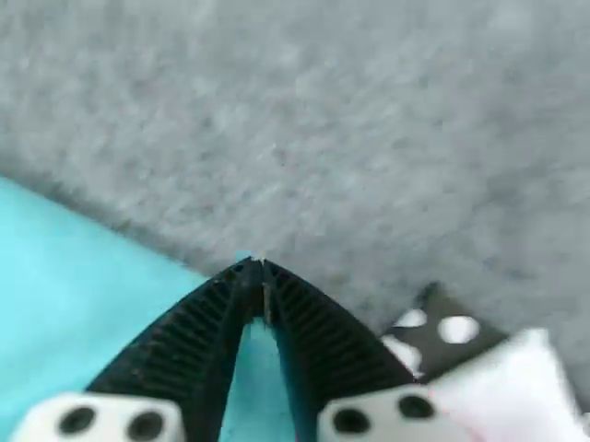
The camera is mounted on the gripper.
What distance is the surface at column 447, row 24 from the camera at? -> Somewhere near 13.0 centimeters.
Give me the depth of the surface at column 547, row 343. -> Somewhere near 16.3 centimeters.
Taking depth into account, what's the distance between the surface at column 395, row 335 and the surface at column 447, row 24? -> Close to 10.3 centimeters.
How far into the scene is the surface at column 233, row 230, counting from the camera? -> It's roughly 13.4 centimeters from the lens.
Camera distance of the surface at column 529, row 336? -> 14.3 centimeters or so.
